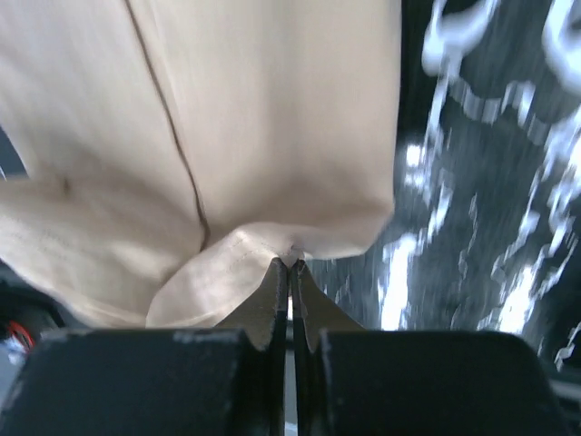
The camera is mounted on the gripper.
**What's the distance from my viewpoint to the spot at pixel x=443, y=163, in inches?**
6.3

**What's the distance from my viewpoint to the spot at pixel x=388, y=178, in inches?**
6.5

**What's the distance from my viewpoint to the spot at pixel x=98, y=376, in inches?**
1.2

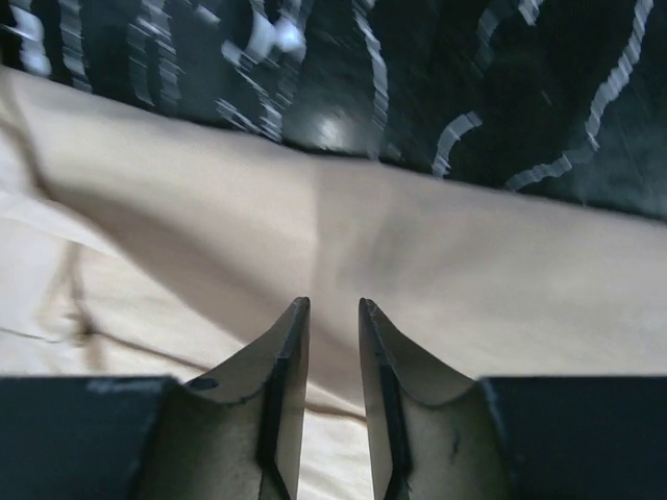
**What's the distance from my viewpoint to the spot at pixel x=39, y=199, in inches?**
7.4

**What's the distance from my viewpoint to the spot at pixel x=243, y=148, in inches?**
6.5

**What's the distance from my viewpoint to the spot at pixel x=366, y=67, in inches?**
5.5

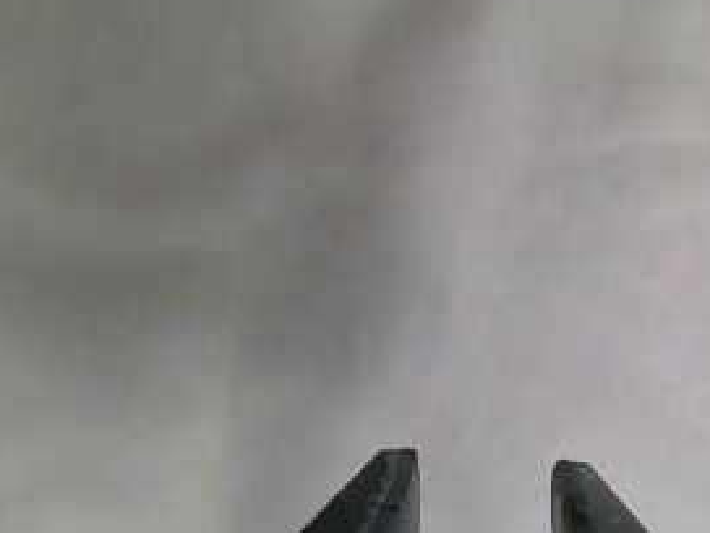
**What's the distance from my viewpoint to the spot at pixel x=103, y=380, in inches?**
6.7

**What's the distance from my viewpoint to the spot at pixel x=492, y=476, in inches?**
8.0

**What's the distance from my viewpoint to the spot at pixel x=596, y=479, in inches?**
4.9

